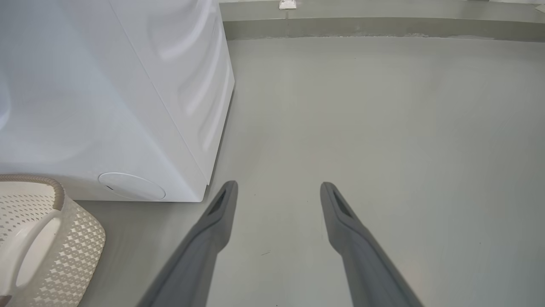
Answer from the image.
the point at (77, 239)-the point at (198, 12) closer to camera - The point at (77, 239).
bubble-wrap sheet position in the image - No bubble-wrap sheet in view.
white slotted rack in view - No.
